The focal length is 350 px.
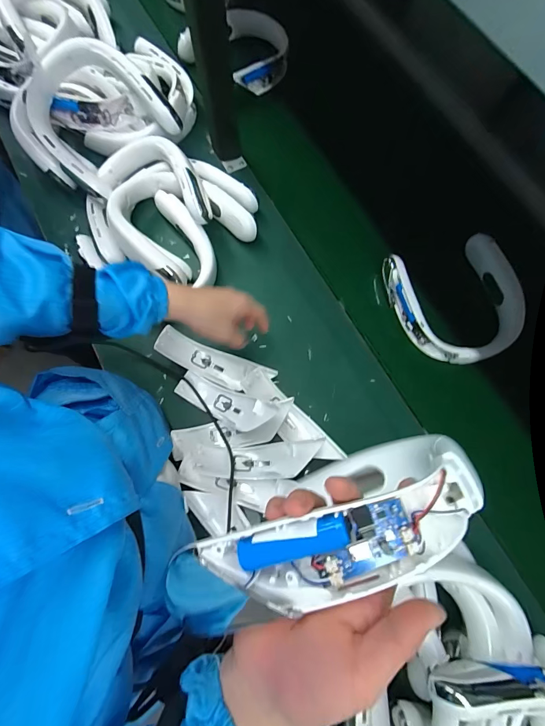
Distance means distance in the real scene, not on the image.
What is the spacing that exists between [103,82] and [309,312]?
22.52 inches

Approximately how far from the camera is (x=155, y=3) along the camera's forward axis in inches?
32.84

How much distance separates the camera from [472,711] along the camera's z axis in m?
0.296

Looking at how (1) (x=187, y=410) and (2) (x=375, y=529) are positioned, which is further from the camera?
(1) (x=187, y=410)

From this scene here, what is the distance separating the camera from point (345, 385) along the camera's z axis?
553 millimetres

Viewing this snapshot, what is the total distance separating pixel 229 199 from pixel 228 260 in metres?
0.100

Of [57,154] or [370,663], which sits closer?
[370,663]

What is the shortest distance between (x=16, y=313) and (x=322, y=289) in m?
0.418

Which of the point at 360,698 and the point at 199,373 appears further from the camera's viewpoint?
the point at 199,373

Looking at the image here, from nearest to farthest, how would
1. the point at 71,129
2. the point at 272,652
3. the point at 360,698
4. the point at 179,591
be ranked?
1. the point at 360,698
2. the point at 272,652
3. the point at 179,591
4. the point at 71,129

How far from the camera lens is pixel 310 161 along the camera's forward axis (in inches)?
29.15

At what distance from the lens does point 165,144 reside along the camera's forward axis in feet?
1.905

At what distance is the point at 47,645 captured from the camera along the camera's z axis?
19.0 centimetres

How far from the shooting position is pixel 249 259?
606mm

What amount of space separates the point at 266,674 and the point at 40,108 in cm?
76.3

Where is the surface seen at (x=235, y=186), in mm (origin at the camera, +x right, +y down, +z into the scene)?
(-64, -301, 594)

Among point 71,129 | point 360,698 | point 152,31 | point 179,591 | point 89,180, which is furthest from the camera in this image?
point 152,31

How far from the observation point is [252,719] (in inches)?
7.49

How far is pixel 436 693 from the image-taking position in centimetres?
31.1

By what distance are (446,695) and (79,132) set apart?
94.0 centimetres

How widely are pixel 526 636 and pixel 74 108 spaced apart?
37.86 inches

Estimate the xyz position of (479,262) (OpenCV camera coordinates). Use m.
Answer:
(0.350, -0.169, 0.587)

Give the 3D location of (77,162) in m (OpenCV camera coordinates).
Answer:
(-0.313, -0.321, 0.557)
